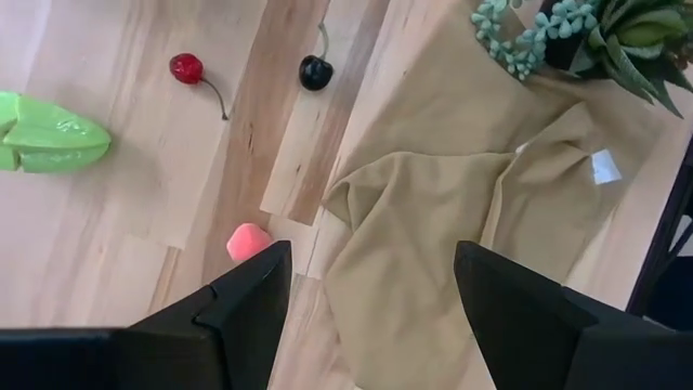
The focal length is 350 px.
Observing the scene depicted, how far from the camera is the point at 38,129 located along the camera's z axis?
8.68 inches

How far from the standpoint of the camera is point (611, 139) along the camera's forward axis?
0.31m

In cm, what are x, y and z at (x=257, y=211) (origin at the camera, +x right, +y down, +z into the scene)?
(-7.3, 1.1, 27.8)

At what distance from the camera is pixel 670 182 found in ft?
1.10

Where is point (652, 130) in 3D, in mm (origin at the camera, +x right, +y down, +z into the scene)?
(284, -63, 325)

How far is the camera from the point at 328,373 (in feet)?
0.99

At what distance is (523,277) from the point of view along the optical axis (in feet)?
0.26

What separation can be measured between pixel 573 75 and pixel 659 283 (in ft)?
0.75

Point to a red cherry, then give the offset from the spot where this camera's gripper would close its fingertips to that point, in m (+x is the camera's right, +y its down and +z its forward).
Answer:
(186, 68), offset (-0.125, -0.111, 0.139)

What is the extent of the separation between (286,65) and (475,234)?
0.20 metres

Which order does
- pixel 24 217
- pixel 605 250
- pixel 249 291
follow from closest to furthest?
1. pixel 249 291
2. pixel 24 217
3. pixel 605 250

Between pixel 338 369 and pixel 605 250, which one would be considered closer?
pixel 338 369

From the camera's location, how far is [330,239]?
290 millimetres

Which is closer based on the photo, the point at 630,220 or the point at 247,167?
the point at 247,167

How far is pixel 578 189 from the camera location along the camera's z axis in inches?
12.02

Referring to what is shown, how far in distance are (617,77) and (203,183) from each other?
30.0cm

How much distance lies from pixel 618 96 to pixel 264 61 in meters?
0.30

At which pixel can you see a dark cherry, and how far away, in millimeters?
(315, 74), 259 millimeters

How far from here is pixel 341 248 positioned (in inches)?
11.51
